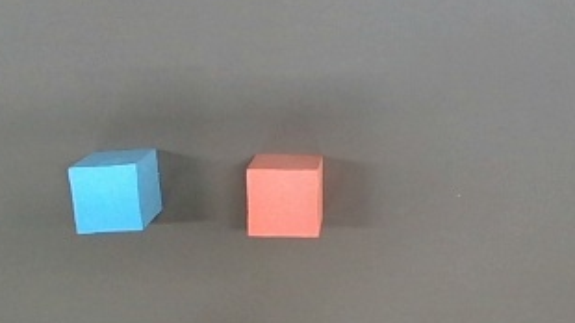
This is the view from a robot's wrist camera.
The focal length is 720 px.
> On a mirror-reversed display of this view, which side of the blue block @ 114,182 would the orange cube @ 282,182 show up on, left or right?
left
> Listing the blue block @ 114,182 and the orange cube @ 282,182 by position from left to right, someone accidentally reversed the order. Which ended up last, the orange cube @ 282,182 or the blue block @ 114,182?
the blue block
